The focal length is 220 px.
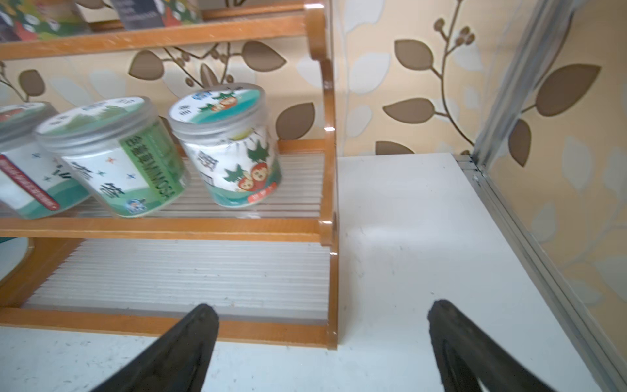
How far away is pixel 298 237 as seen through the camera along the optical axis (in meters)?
0.189

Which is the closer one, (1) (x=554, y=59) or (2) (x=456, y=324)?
(2) (x=456, y=324)

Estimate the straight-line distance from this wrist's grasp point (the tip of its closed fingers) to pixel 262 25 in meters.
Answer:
0.147

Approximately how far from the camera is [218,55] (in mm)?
431

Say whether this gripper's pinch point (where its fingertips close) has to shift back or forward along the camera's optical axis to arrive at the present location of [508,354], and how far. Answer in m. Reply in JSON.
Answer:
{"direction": "back", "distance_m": 0.032}

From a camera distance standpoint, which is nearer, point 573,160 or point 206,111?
point 206,111

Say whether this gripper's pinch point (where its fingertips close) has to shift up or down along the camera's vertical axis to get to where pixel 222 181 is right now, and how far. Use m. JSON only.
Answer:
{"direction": "up", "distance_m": 0.060}

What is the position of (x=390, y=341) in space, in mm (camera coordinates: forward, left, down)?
(264, -87, 168)

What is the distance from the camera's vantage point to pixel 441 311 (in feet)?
0.283

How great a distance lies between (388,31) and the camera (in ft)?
1.264

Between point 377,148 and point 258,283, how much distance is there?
0.378 meters

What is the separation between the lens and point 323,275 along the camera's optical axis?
0.326m

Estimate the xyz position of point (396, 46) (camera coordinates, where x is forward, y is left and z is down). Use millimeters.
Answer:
(399, -141, -246)

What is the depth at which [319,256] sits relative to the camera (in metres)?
0.349

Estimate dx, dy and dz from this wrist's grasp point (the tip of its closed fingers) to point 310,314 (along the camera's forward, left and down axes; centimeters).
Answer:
(19.7, 1.2, 10.2)

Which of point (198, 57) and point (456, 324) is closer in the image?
point (456, 324)

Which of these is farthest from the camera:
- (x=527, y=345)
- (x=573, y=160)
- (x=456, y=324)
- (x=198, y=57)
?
(x=198, y=57)

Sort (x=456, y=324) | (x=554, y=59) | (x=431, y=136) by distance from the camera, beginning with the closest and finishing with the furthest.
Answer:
(x=456, y=324), (x=554, y=59), (x=431, y=136)

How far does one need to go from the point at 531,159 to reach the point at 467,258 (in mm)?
223

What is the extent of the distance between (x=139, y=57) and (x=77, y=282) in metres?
0.399

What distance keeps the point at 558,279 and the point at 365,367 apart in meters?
0.328

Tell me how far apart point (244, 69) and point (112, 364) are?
0.475 meters

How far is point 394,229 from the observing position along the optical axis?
1.236 ft

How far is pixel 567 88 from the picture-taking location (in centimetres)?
32.8

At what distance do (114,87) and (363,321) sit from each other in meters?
0.656

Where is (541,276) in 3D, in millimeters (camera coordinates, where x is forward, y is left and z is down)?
(327, -333, 119)

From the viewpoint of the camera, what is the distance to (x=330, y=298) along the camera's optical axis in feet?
0.875
